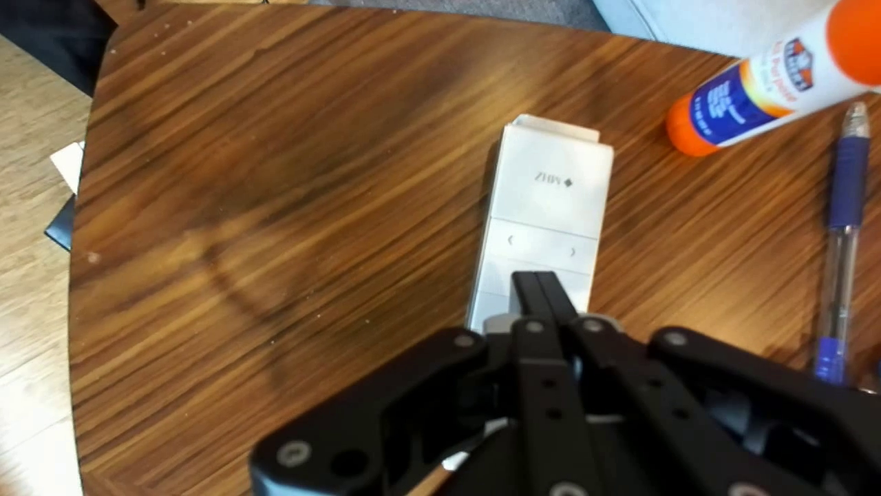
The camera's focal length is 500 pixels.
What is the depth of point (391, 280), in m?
0.196
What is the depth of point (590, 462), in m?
0.075
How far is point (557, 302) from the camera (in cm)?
14.5
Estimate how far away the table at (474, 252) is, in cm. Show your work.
Physical span ≈ 30.1 cm
Endpoints: (73, 249), (821, 255)
Span in pixels = √((821 − 73)² + (255 − 249)²) = 748 px
Distance = focal length × physical span / span in pixels = 500 × 30.1 / 748 = 20.1 cm
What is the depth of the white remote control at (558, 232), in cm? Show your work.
Physical span ≈ 4.5 cm
Endpoints: (484, 220), (599, 239)
Span in pixels = √((599 − 484)² + (239 − 220)²) = 117 px
Distance = focal length × physical span / span in pixels = 500 × 4.5 / 117 = 19.2 cm
